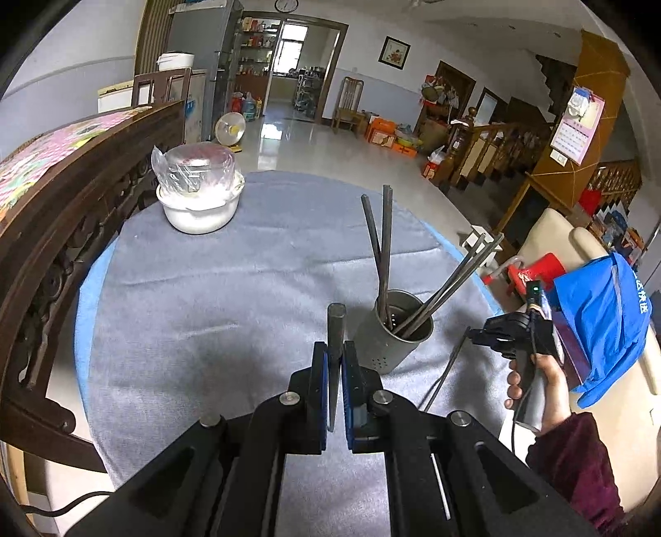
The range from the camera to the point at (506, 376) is 38.7 centimeters.
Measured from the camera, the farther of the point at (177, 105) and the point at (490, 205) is the point at (490, 205).
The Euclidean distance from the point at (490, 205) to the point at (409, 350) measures 291.2 centimeters.
